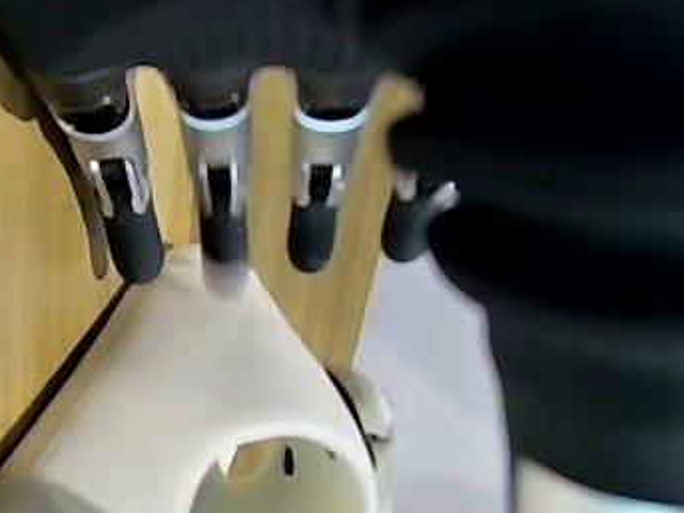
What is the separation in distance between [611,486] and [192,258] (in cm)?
14.9

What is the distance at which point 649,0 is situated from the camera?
5.1cm

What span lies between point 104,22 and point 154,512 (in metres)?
0.094

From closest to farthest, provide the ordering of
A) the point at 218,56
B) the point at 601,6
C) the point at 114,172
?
1. the point at 601,6
2. the point at 218,56
3. the point at 114,172

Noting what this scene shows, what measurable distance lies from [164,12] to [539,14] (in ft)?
0.133

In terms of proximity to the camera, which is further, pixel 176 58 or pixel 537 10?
pixel 176 58

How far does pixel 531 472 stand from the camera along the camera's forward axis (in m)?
0.074

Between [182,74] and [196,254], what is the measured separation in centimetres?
11.5

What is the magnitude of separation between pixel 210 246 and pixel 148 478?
0.061 m

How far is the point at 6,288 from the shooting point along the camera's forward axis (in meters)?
0.125

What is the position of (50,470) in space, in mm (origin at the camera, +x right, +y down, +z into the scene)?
(-63, 46, 126)

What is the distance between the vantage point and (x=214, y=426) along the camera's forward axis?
0.142 m

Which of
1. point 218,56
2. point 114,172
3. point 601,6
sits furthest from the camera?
point 114,172

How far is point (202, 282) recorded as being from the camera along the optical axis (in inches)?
6.96

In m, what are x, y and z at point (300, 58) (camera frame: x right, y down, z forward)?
(-0.005, -0.023, 0.080)

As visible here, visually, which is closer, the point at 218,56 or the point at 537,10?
the point at 537,10

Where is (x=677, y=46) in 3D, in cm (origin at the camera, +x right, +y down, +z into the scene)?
(2.6, -1.6, 5.2)

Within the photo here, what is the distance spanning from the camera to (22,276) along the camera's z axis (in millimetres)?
130

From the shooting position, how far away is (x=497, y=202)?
0.067 meters

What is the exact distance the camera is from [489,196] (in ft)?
0.223

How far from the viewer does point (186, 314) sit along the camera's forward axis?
169 millimetres
